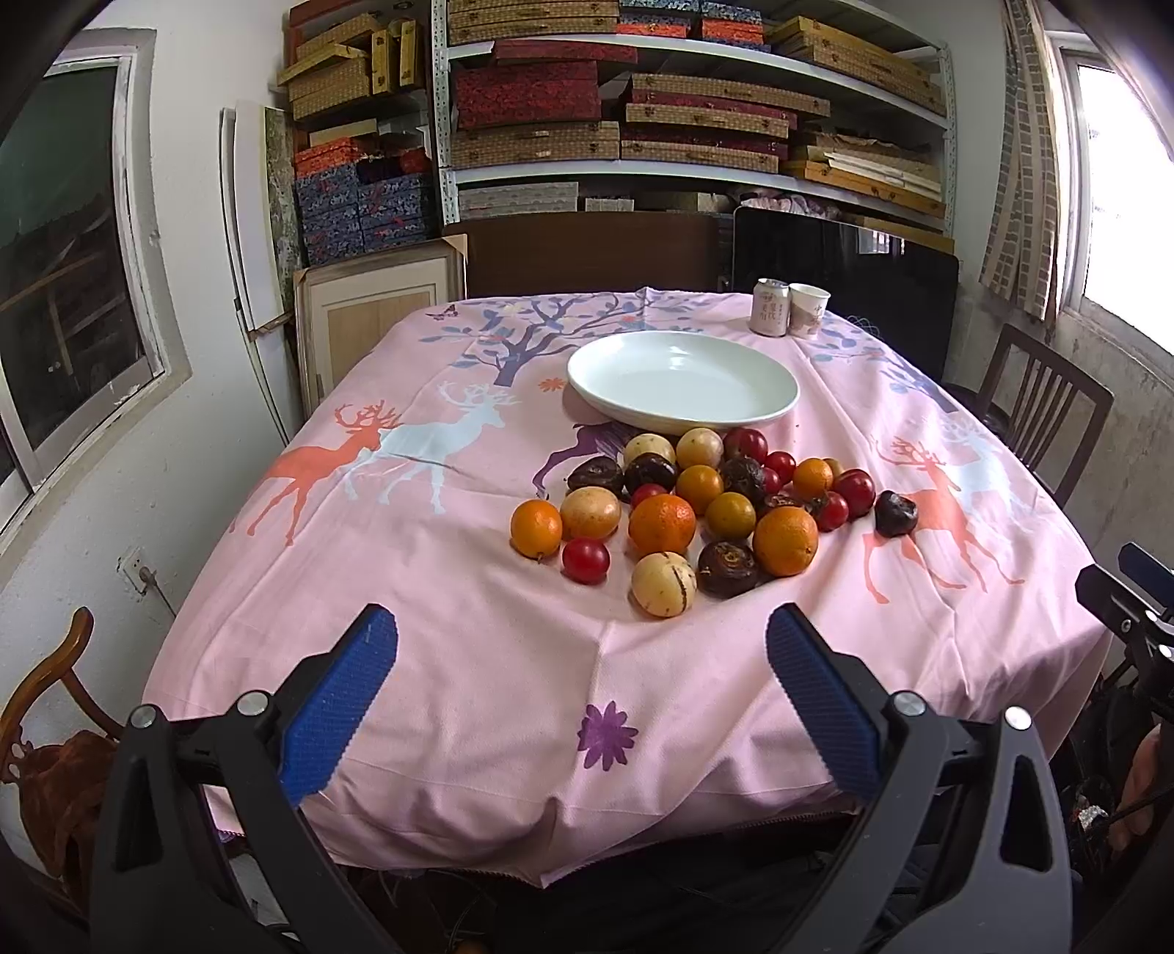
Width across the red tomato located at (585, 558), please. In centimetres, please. 3.1 cm.
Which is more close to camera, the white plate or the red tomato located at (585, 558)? The red tomato.
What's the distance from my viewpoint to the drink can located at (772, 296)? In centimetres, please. 64.8 cm.
